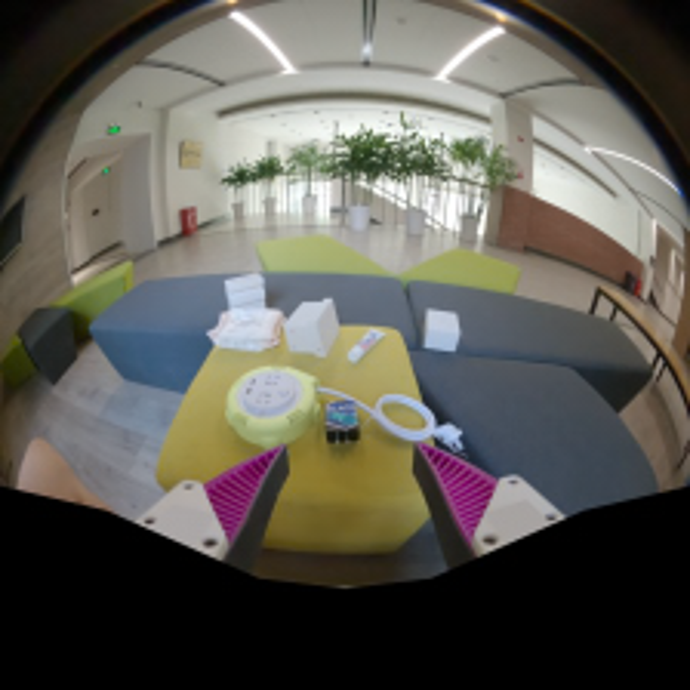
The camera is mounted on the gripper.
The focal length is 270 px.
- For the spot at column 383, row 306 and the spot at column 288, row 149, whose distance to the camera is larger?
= spot at column 288, row 149
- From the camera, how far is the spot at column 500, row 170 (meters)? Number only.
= 3.1
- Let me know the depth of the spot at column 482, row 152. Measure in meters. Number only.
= 3.0
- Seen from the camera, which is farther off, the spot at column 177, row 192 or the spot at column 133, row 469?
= spot at column 177, row 192
